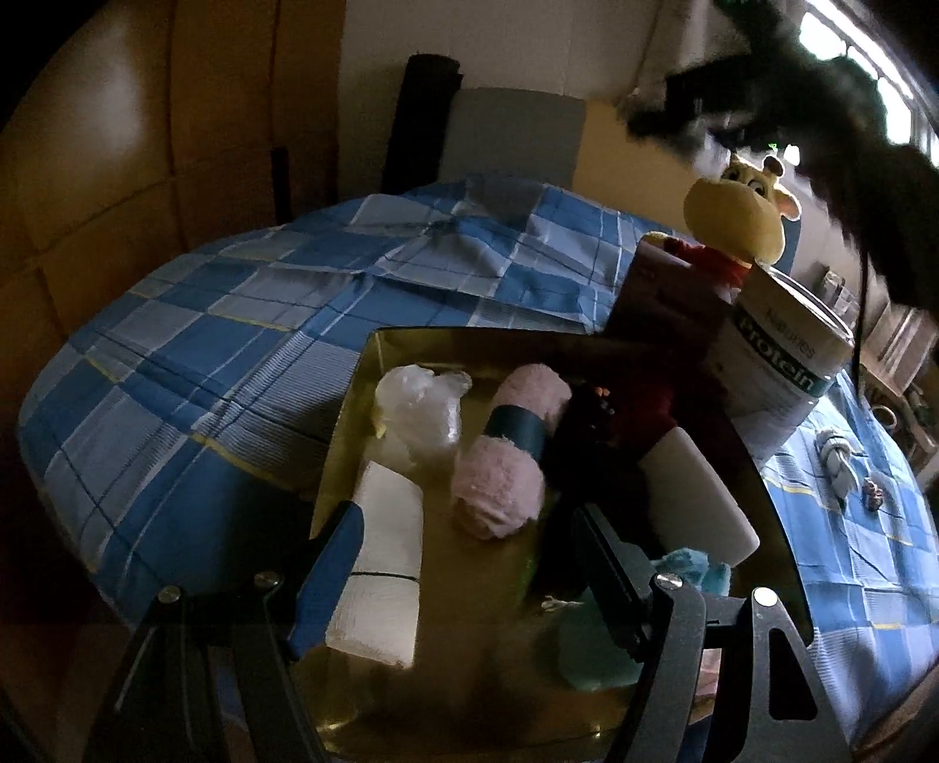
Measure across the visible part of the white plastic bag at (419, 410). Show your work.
Actual span: about 6.8 cm
Opposite edges: (409, 471), (426, 369)
Apparent span = sqrt((426 - 409)^2 + (471 - 369)^2) = 103 px
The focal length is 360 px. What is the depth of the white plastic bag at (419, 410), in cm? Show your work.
Depth = focal length * actual span / apparent span = 360 * 6.8 / 103 = 23.8 cm
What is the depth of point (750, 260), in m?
0.230
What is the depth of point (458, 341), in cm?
28.4
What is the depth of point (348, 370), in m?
0.309
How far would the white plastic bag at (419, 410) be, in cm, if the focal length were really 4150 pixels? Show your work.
Depth = focal length * actual span / apparent span = 4150 * 6.8 / 103 = 274.0 cm
